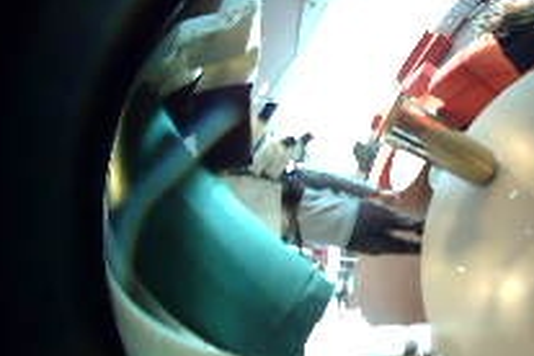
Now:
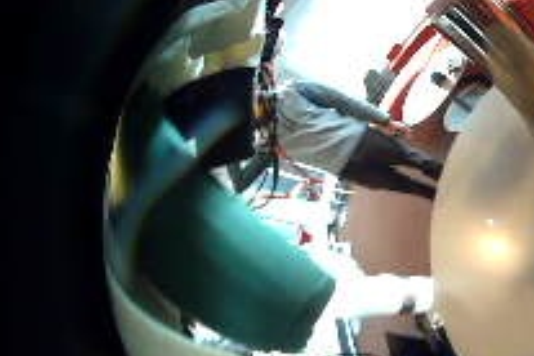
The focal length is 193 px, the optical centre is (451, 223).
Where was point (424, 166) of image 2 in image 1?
[416, 227]
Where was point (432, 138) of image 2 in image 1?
[418, 200]
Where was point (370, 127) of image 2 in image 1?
[362, 201]
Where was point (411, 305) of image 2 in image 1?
[413, 348]
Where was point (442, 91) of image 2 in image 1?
[420, 158]
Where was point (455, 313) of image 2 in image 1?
[450, 348]
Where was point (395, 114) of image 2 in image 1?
[384, 184]
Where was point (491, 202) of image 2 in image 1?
[460, 253]
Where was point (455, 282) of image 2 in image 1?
[445, 322]
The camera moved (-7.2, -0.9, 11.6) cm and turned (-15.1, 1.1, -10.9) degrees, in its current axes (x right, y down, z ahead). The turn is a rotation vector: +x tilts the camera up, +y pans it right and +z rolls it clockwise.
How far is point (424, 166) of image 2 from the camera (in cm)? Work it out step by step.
Same point in image 1: (416, 227)
Lens distortion: small
With the camera's turn undone = (416, 227) rotated by (15.1, -1.1, 10.9) degrees = (416, 168)
Disparity in x = 416 - 424 = -8 px, too small to triangulate
Estimated depth ~ 125.0 cm
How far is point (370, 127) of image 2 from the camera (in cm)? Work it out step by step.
Same point in image 1: (362, 201)
Lens distortion: too large to triangulate
Estimated depth ~ 96.7 cm
